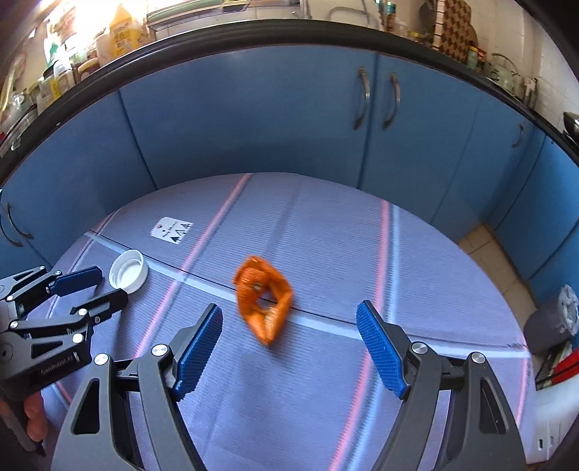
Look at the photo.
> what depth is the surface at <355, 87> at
Approximately 0.266m.
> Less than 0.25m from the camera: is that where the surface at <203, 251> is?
Yes
